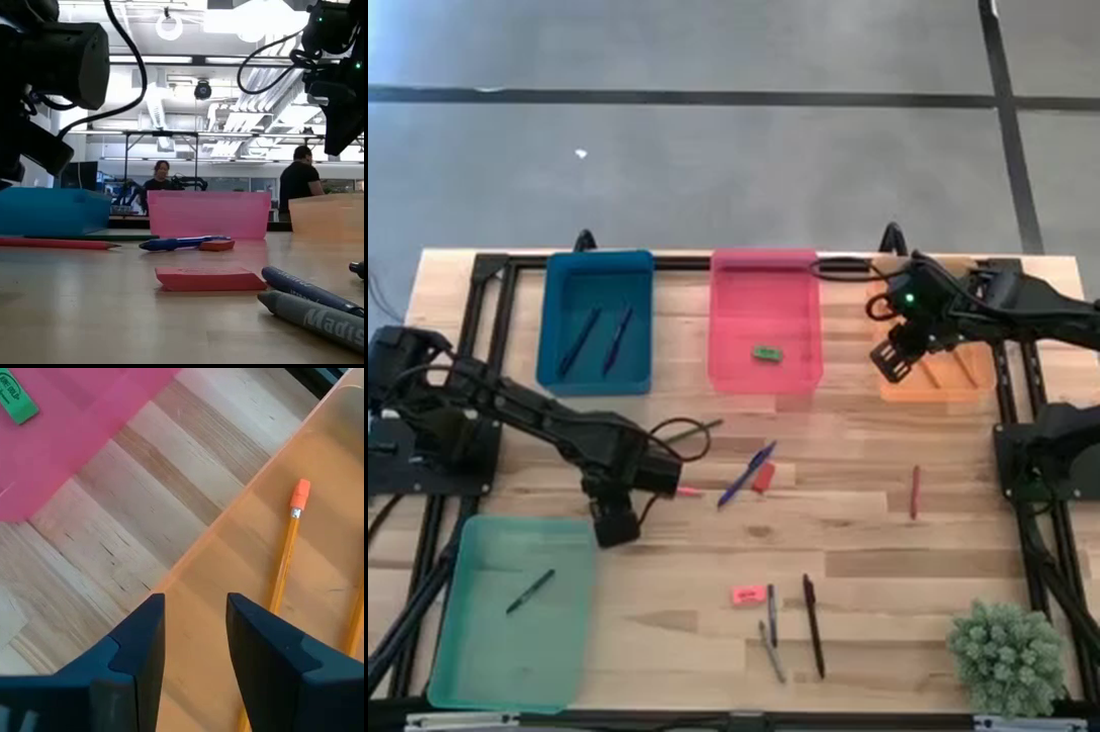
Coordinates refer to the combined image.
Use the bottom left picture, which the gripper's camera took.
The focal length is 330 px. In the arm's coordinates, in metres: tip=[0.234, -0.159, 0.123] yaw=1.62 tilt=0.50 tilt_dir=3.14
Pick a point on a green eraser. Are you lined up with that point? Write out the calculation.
Green eraser: pixel (9, 392)
Where the gripper would land: (178, 601)
Error right in the image ≈ -0.128 m
Error up in the image ≈ 0.153 m
Image right, in the arm's axes = (cos(yaw), sin(yaw)) = (cos(1.62), sin(1.62)) = (-0.049, 0.999)
Image up, in the arm's axes = (-sin(yaw), cos(yaw)) = (-0.999, -0.049)
Move = error right × image right + error up × image up = -0.128 × (-0.049, 0.999) + 0.153 × (-0.999, -0.049) = (-0.147, -0.135) m
New position = tip + move = (0.234, -0.159) + (-0.147, -0.135) = (0.087, -0.294) m
Length of the move = √((-0.147)² + (-0.135)²) = 0.200 m
Lined up (within 0.02 m)? 0.200 ≥ 0.02, so no
